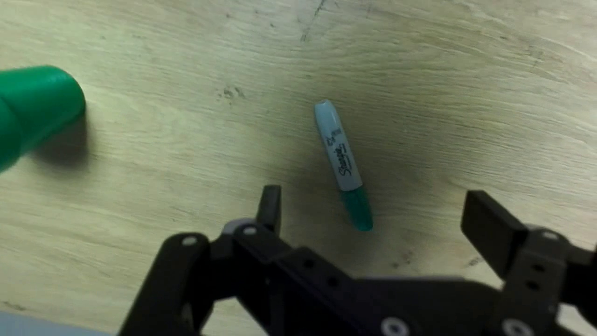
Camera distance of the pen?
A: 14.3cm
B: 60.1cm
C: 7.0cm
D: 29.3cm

D

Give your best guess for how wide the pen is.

2.1cm.

